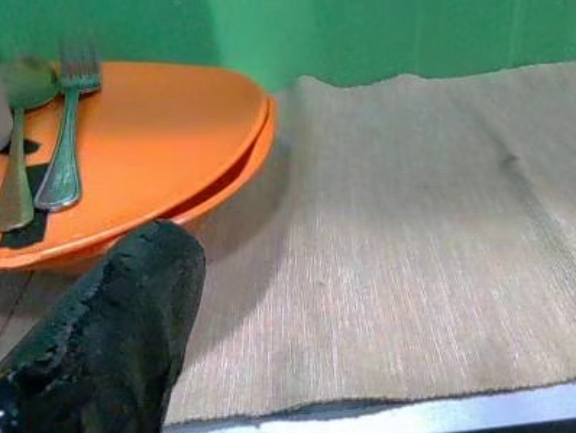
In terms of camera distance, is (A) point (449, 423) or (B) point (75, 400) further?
(A) point (449, 423)

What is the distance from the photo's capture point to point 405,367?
247 mm

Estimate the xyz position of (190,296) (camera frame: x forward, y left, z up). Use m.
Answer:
(0.099, 0.016, -0.013)

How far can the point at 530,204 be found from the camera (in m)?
0.330

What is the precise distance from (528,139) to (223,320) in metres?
0.249

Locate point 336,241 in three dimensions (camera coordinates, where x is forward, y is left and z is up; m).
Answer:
(0.323, -0.027, -0.014)

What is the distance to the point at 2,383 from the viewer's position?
6.4cm

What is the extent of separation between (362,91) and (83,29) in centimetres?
22.2

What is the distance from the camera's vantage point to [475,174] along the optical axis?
0.364 m

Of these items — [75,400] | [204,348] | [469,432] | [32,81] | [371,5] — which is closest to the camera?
[75,400]

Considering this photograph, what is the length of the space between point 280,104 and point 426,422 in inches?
12.14

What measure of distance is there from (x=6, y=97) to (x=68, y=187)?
99 mm

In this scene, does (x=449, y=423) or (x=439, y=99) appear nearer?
(x=449, y=423)

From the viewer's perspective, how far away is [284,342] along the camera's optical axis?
0.876ft

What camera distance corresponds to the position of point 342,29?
18.21 inches

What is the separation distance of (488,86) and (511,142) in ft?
0.315

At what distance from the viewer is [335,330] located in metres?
0.268

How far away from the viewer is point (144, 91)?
37.9 cm

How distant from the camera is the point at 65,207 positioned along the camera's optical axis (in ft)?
0.913

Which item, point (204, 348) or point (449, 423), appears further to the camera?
point (204, 348)

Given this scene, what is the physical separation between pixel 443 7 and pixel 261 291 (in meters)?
0.289

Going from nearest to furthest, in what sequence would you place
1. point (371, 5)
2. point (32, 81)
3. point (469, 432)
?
point (469, 432) → point (32, 81) → point (371, 5)

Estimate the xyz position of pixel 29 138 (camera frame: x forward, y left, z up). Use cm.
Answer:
(33.5, 13.9, 4.2)
